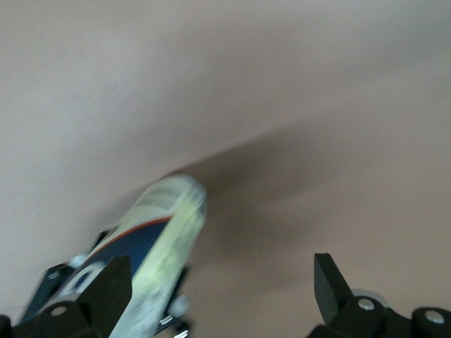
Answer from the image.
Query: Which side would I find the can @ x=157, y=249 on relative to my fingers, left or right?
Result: left
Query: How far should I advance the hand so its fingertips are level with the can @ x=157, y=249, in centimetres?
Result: 9.4 cm
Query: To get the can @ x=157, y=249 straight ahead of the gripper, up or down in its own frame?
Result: down
